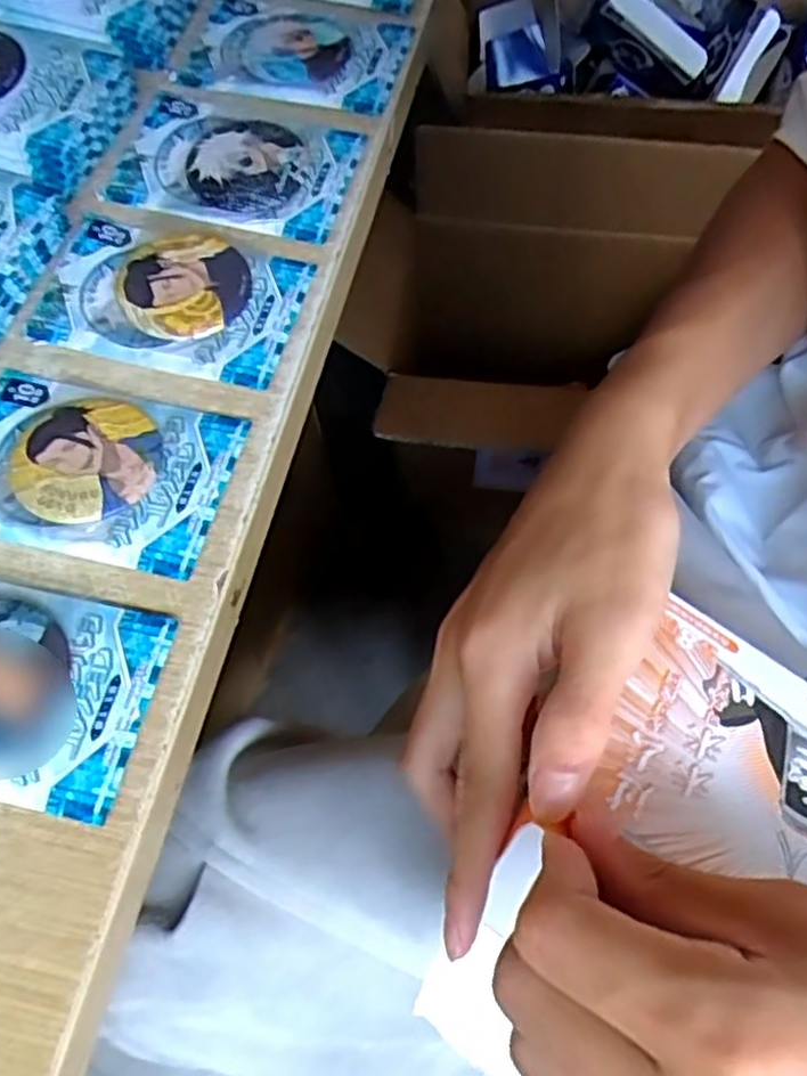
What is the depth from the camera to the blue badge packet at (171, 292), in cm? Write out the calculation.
Edges: (55, 272), (294, 326)
Real span across the view ≈ 10.3 cm
Apparent span = √((294 - 55)² + (326 - 272)²) = 245 px
Focal length ≈ 780 px
Depth = focal length × real span / apparent span = 780 × 10.3 / 245 = 32.8 cm
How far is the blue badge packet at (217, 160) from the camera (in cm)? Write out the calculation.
Edges: (130, 145), (348, 190)
Real span across the view ≈ 10.2 cm
Apparent span = √((348 - 130)² + (190 - 145)²) = 223 px
Depth = focal length × real span / apparent span = 780 × 10.2 / 223 = 35.7 cm
